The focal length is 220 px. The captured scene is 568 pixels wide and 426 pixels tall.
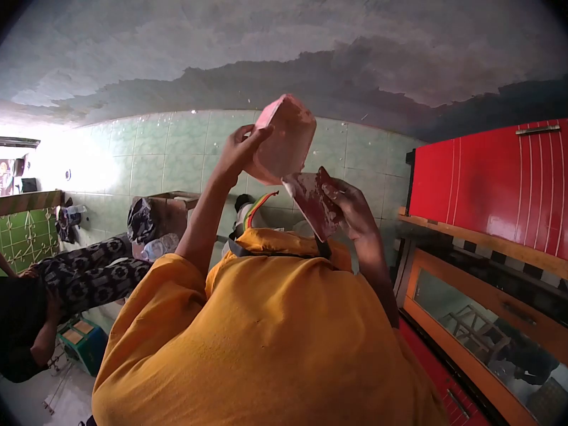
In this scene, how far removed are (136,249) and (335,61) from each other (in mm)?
1119

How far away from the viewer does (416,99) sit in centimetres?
77.7

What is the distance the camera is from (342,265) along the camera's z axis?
0.469 m

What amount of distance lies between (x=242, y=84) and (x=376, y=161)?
0.921 meters

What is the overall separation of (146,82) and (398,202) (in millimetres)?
1635

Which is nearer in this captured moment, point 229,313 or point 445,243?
point 229,313

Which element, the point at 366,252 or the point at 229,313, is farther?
the point at 366,252

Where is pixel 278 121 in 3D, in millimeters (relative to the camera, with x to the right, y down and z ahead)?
(-12, -219, 489)

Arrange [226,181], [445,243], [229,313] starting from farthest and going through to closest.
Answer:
[445,243]
[226,181]
[229,313]

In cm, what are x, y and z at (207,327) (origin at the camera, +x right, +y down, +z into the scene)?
(-7.4, 10.9, 18.0)

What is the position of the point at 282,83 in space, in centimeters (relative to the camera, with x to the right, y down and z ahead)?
(-0.9, -59.9, 88.2)

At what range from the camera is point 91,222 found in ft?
4.195

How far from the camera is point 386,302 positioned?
0.374 meters

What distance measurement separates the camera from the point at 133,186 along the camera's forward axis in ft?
4.192

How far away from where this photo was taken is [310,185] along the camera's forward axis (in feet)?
1.285

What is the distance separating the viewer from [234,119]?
1.252 metres

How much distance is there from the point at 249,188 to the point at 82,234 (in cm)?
159.8

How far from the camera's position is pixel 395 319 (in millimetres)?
370

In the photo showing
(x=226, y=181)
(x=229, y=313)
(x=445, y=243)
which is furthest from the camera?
(x=445, y=243)

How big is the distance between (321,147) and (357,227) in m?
1.017

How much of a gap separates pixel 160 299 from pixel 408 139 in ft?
5.201

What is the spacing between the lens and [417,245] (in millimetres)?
1199
